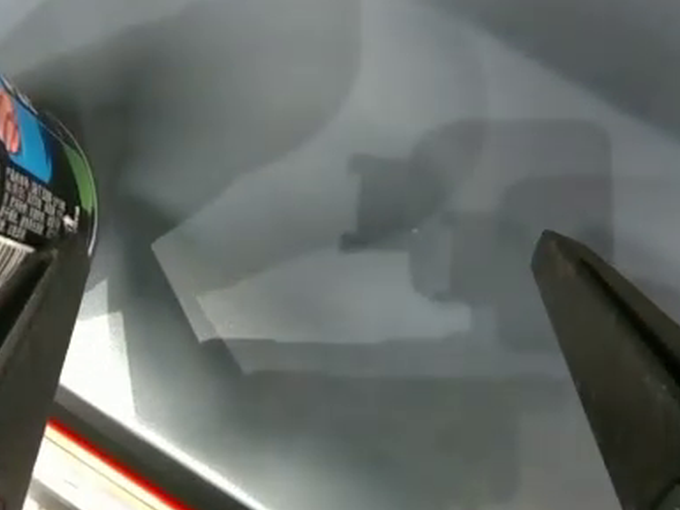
Camera distance of the spot at pixel (385, 136)? Tell me briefly.
Answer:
Its depth is about 157 mm.
Find the depth of the spot at pixel (589, 120). Tell me briefly.
Answer:
I'd say 164 mm.
Tell me how far into the scene the spot at pixel (580, 230) sits, measured from the camera. Tell me briefly.
Answer:
About 158 mm.
Judging by depth only, is the spot at pixel (103, 429) nearer to the viewer than the spot at pixel (604, 182)? Yes or no?
Answer:
yes
Find the distance between the spot at pixel (423, 240) and the camera. Tell me briefly.
Answer:
Estimated at 153 mm.
dist the spot at pixel (103, 429) to the spot at pixel (580, 230)? Tell me briefly.
Answer:
Approximately 131 mm.
